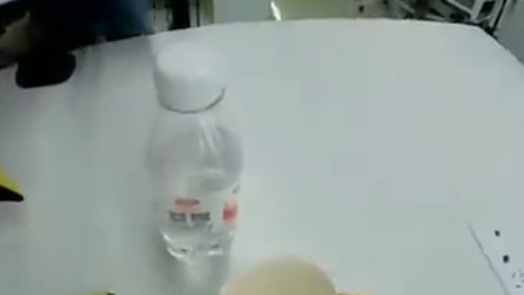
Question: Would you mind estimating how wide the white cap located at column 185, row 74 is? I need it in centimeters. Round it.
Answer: 3 cm wide.

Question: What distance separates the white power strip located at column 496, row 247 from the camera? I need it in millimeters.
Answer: It's 259 mm away.

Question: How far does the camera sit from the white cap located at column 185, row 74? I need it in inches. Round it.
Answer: Roughly 5 in from the viewpoint.

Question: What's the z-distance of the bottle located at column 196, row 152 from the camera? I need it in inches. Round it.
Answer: I'd estimate 6 in.

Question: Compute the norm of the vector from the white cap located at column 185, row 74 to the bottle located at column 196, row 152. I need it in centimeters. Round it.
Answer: They're about 4 cm apart.

